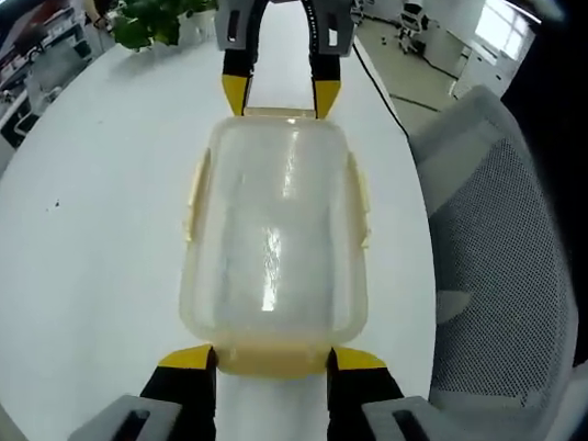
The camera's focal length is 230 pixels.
- depth reading for pixel (x=307, y=354): 105 mm
- depth reading for pixel (x=203, y=72): 416 mm
- depth reading for pixel (x=165, y=353): 183 mm
- depth reading for pixel (x=408, y=179): 301 mm
- depth reading for pixel (x=281, y=402): 171 mm
